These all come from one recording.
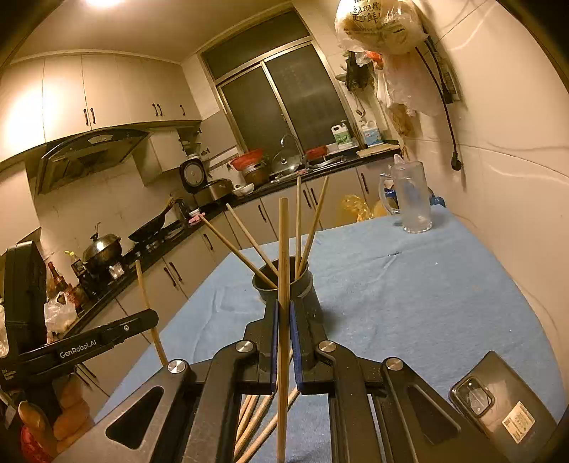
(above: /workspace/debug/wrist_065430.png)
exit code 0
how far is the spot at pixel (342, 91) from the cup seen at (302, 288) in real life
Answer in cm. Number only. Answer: 194.2
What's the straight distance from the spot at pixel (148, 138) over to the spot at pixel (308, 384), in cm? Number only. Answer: 195.0
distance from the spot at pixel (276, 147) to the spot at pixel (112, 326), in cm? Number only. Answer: 215.6
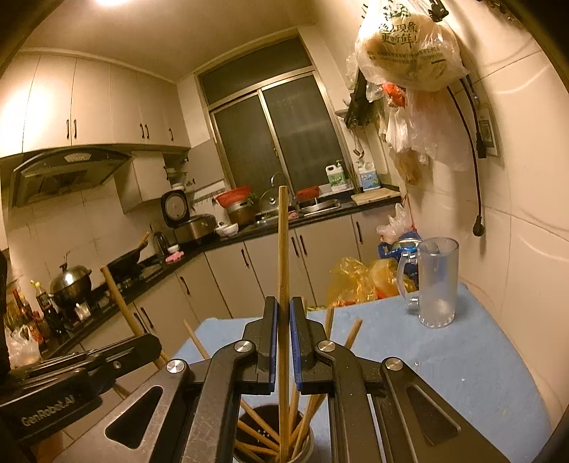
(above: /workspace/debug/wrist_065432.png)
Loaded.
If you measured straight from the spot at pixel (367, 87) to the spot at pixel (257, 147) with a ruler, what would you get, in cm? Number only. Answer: 141.4
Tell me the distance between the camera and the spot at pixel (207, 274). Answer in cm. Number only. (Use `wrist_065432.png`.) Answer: 159.0
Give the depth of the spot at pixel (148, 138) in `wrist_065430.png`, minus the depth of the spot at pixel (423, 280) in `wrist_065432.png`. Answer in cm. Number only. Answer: 107.7
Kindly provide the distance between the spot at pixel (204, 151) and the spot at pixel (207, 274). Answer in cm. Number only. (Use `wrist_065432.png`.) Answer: 118.6
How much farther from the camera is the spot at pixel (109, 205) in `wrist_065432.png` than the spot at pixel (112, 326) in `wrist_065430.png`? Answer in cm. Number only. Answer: 118.1
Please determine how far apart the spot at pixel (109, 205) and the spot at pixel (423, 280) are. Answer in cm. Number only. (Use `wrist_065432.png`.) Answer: 191.2
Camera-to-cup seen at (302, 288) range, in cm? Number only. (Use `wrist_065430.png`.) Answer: 27.9
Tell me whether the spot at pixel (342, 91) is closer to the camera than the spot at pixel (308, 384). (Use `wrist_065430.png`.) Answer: No.
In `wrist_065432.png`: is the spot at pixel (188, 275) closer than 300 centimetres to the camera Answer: Yes.
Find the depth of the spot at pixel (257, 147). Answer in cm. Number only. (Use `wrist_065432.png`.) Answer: 189.6
